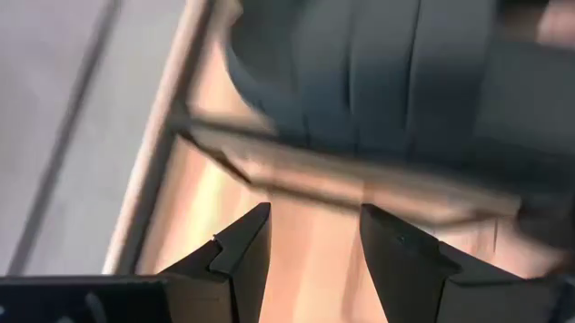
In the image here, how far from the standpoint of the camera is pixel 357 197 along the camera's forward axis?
0.31 meters

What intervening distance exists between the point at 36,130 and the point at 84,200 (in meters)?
0.46

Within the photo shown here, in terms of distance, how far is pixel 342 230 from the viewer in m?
0.31

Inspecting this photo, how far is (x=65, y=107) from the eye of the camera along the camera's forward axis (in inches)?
56.93

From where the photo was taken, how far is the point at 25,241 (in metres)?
1.36

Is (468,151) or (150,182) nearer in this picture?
(468,151)

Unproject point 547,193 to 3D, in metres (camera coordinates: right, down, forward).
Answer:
(0.113, 0.014, 0.125)

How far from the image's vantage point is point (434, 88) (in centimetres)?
11.2

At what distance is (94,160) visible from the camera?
1.37 meters

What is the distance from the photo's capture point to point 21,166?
1.43 meters

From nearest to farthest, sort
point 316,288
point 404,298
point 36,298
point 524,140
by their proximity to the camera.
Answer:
1. point 36,298
2. point 404,298
3. point 524,140
4. point 316,288

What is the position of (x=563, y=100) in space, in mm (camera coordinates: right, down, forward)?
(114, -25, 120)

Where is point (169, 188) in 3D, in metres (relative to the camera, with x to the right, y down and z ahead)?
(-0.141, 0.032, 0.351)

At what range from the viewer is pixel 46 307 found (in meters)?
0.04

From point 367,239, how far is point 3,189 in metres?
1.94

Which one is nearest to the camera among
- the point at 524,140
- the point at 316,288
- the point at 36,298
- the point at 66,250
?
the point at 36,298

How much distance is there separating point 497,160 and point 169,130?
1.082ft

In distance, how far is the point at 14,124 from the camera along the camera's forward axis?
1.48m

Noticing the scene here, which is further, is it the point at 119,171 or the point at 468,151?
the point at 119,171

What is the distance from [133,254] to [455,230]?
13.85 inches

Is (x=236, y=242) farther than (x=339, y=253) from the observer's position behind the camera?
No

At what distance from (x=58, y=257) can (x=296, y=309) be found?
58.71 inches

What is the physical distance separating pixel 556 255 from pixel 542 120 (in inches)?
9.24
